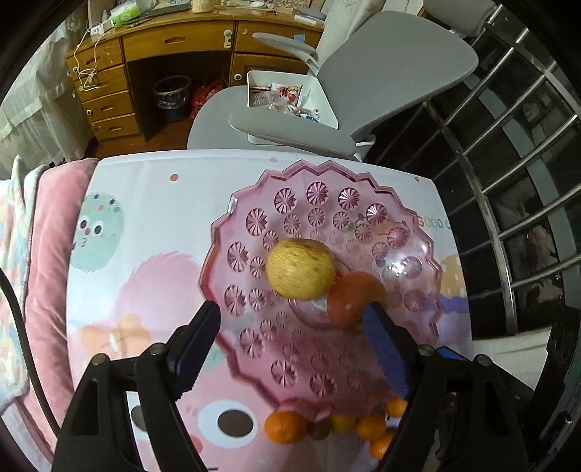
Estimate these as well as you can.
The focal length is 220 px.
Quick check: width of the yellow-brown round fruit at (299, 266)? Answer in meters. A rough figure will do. 0.07 m
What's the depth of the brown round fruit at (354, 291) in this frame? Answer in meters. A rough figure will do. 0.22 m
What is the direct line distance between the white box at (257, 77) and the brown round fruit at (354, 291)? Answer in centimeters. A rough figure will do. 75 cm
